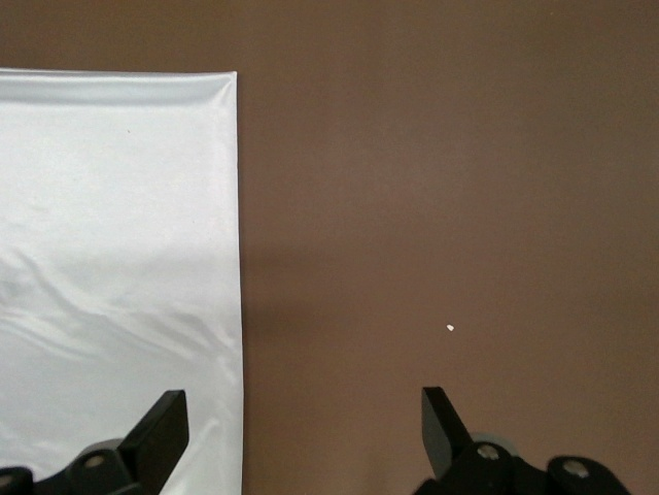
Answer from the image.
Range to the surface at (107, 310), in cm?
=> 56.4 centimeters
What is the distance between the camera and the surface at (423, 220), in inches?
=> 22.2 inches
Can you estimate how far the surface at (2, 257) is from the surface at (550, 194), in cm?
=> 77.8 centimeters
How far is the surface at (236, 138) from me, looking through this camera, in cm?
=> 54.5 centimeters
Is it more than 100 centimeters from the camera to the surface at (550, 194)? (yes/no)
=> no
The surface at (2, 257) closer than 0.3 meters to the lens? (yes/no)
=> no
